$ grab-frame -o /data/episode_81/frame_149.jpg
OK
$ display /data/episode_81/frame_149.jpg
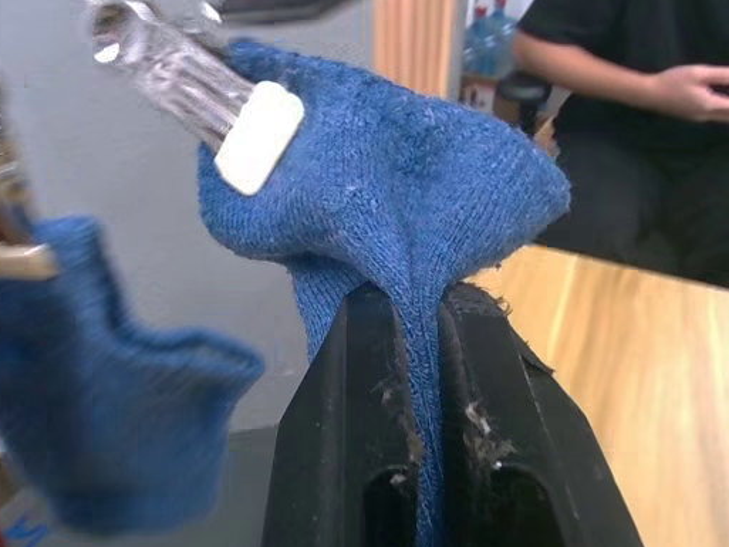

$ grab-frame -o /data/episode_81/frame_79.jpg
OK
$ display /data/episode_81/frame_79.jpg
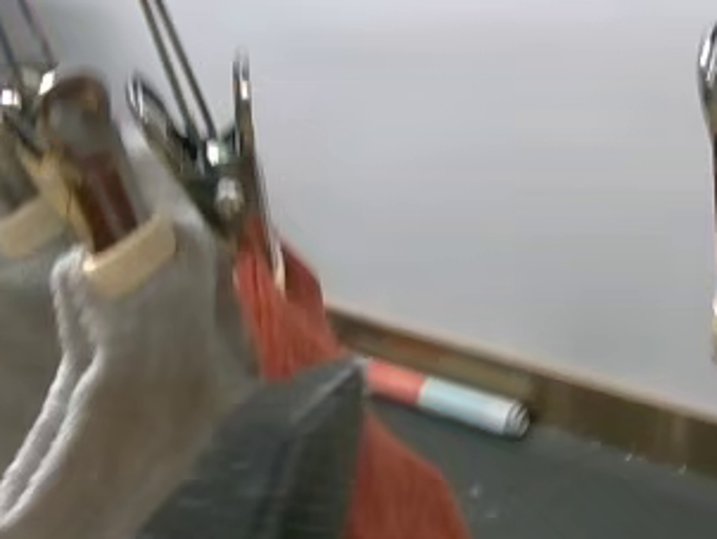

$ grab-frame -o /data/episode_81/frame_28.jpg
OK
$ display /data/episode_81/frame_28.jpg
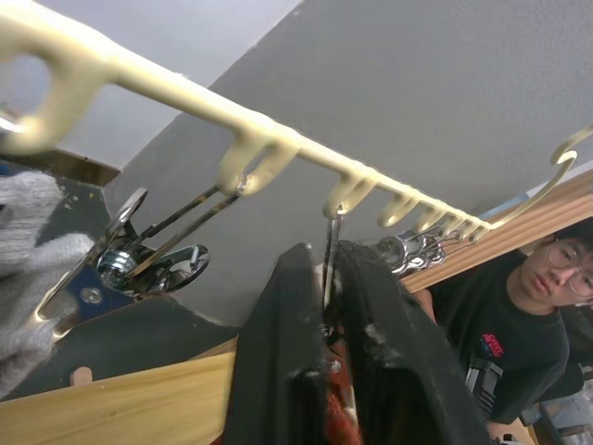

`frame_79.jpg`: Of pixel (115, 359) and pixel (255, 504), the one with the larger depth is pixel (115, 359).
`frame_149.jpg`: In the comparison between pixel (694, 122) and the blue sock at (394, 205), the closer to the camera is the blue sock at (394, 205).
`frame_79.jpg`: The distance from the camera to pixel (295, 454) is 7.9 cm.
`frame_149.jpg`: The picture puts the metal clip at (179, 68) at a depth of 11.5 cm.
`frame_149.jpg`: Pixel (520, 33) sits 91.5 cm from the camera.
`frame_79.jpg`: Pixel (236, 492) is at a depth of 7.5 cm.
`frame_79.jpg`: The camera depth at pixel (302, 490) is 7.8 cm.
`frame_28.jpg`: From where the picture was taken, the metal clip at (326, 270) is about 8.8 cm away.
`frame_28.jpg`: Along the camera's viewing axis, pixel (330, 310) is 8.6 cm out.
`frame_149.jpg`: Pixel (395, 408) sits 6.4 cm from the camera.
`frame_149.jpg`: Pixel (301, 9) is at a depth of 12.6 cm.
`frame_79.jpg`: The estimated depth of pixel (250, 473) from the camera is 7.7 cm.
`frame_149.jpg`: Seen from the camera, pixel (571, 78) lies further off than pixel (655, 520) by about 60.0 cm.
